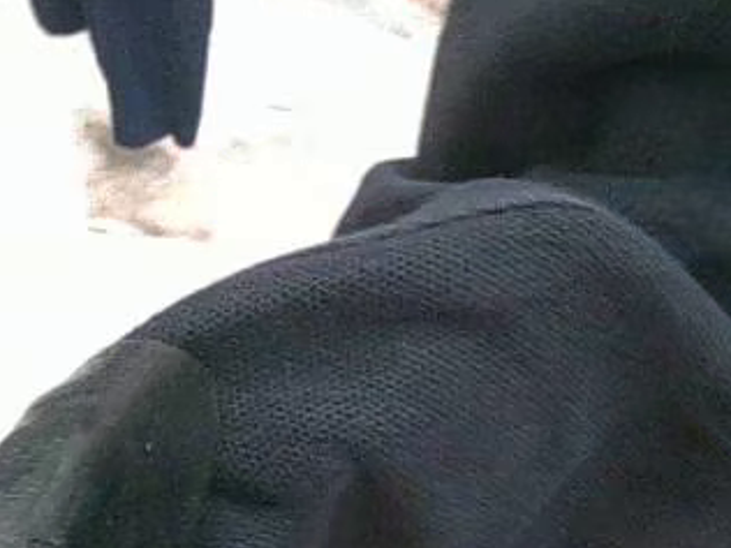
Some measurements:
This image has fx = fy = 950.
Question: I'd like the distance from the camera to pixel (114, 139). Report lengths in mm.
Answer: Roughly 1106mm from the viewpoint.

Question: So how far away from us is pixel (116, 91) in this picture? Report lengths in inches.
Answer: Roughly 41.8in from the viewpoint.

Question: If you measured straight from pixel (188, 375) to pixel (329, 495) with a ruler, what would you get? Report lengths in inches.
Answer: ~0.9in

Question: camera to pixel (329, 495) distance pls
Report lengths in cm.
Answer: About 10.4cm from the camera.

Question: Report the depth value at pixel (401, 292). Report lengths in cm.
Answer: 10.2cm or so.

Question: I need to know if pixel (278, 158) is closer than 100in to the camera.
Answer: Yes

